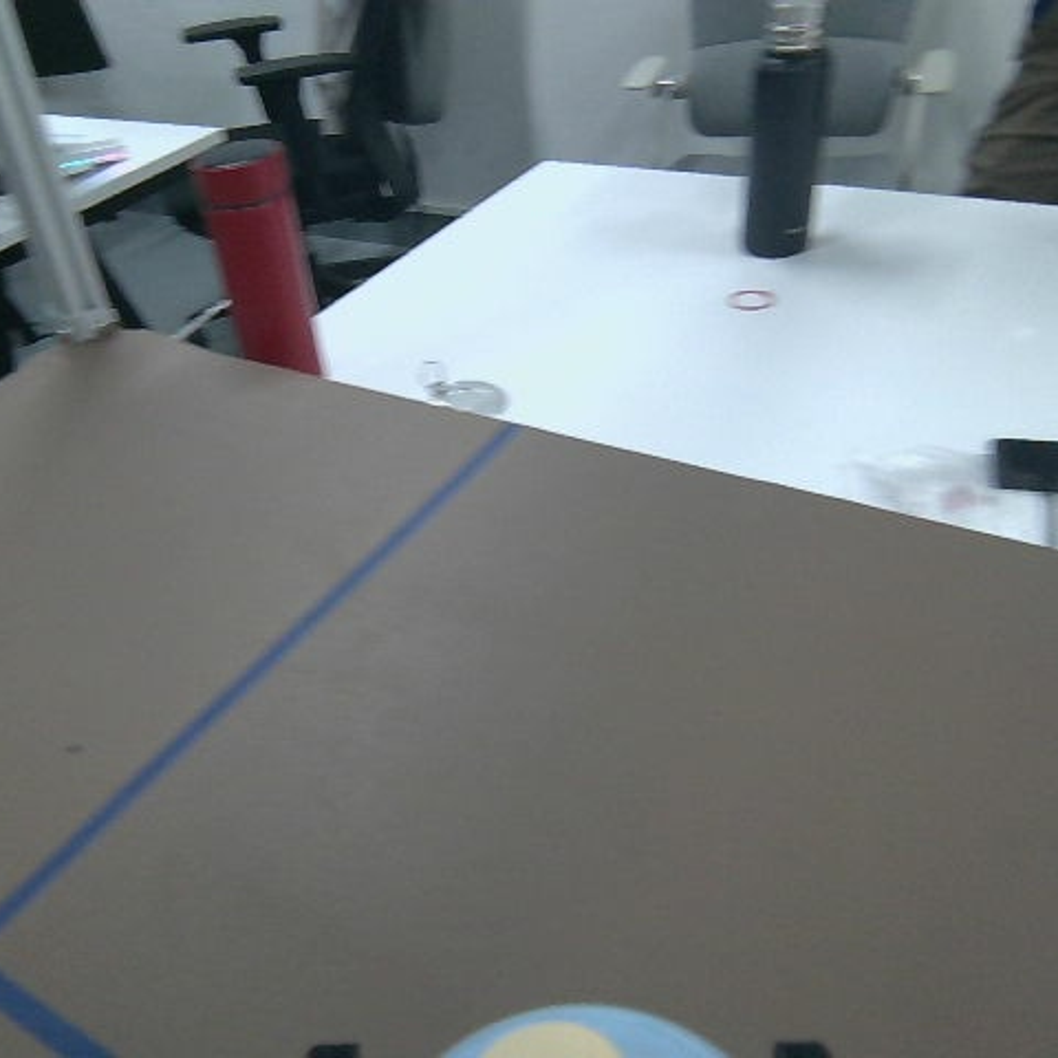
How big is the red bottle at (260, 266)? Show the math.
Physical span ≈ 15.6 cm
Endpoints: (234, 141), (281, 366)
Span in the image = √((281 − 234)² + (366 − 141)²) = 230 px
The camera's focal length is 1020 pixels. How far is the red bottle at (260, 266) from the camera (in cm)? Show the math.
Depth = focal length × physical span ÷ span in the image = 1020 × 15.6 ÷ 230 = 69.2 cm
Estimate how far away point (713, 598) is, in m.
0.496
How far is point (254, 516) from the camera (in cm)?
59.4
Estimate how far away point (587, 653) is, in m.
0.478
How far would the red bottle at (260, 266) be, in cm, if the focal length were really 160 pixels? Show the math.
Depth = focal length × physical span ÷ span in the image = 160 × 15.6 ÷ 230 = 10.9 cm
